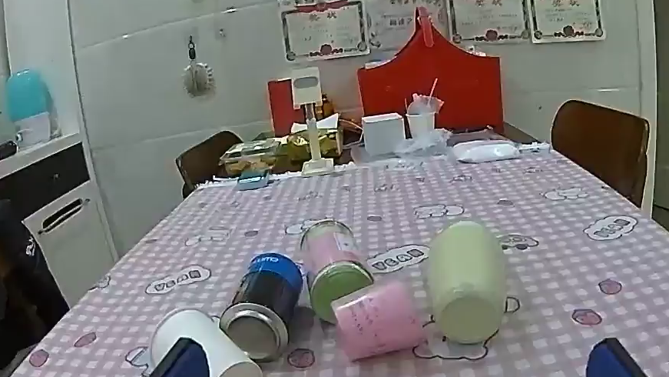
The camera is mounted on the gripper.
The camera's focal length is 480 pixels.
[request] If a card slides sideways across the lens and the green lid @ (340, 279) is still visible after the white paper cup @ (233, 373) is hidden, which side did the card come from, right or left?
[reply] Left.
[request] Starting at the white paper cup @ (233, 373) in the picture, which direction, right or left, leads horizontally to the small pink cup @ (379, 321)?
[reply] Right.
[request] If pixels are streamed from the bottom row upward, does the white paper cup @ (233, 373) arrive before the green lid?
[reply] Yes.
